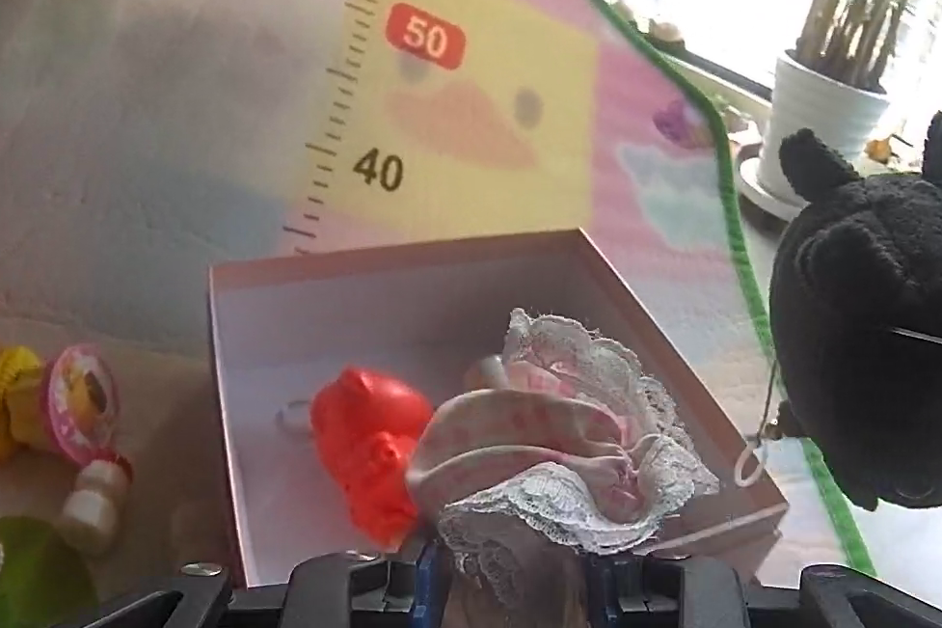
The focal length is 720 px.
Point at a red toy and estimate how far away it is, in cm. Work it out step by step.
Pixel: (369, 445)
Opposite edges: (356, 528), (376, 371)
Size in the image = sqrt((376 - 356)^2 + (528 - 371)^2) = 158 px
True size: about 6.6 cm
Depth = focal length * true size / size in the image = 720 * 6.6 / 158 = 30.1 cm
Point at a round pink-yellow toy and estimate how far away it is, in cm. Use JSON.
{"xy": [59, 401], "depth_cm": 27.0}
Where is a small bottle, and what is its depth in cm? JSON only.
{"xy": [95, 504], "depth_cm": 25.9}
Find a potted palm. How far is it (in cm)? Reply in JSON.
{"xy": [829, 109], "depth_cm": 153.0}
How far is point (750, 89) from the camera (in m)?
2.14
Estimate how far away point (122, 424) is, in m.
0.32
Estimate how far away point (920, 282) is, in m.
0.13
